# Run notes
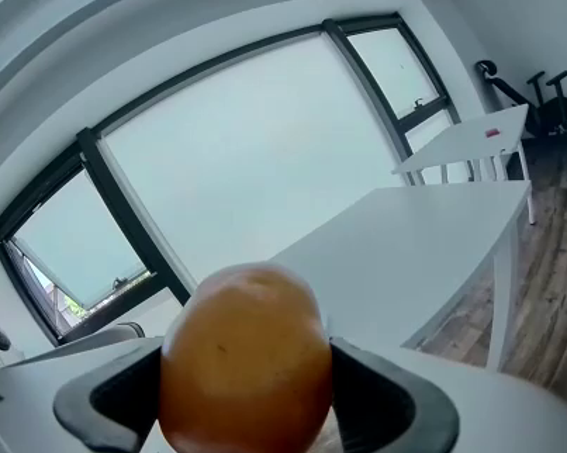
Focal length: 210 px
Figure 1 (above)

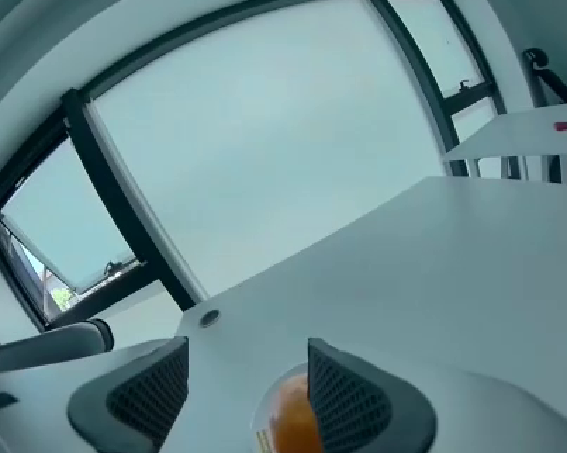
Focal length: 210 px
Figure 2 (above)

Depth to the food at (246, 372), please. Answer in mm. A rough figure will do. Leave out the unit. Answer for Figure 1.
65
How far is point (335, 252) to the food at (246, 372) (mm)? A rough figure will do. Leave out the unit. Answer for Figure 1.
561
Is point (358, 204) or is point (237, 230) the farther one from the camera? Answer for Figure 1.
point (237, 230)
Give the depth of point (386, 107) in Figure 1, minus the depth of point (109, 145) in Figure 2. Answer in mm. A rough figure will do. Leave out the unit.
570
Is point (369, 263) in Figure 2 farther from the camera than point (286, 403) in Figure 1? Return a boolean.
true
